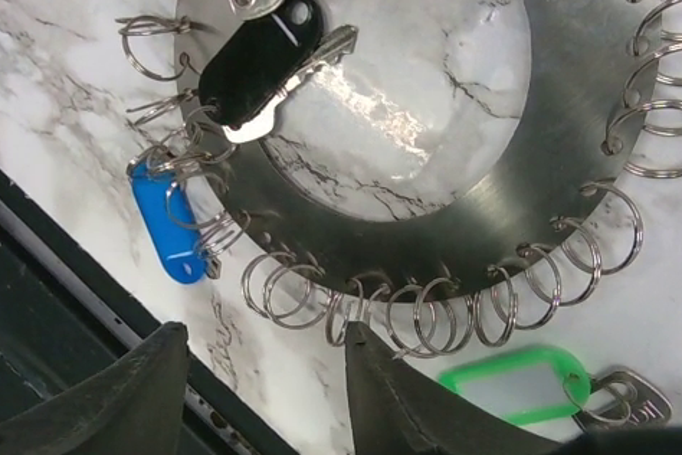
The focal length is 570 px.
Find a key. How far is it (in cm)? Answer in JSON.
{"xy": [338, 43], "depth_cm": 16.3}
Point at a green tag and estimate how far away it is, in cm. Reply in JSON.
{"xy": [566, 365], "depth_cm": 16.1}
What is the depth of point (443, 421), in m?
0.08
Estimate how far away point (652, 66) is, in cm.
12.9
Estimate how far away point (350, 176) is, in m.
0.18
